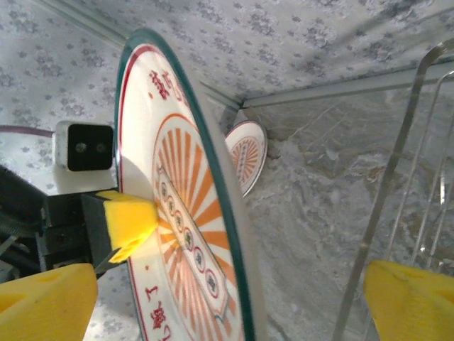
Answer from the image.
jaw tip to the plate near (181, 213) distance: 5.6 cm
